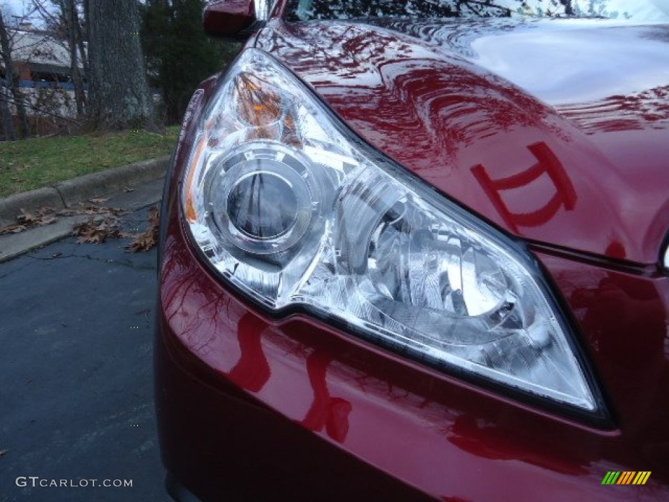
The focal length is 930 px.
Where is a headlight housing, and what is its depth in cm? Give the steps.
Pixel: (366, 240)
Opposite edges: (198, 129), (600, 407)
Apparent size = √((600 − 198)² + (407 − 129)²) = 489 px
Real size ≈ 48.0 cm
Distance = focal length × real size ÷ apparent size = 930 × 48.0 ÷ 489 = 91.3 cm
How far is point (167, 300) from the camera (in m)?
0.972
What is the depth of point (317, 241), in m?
0.925
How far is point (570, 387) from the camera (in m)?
0.849
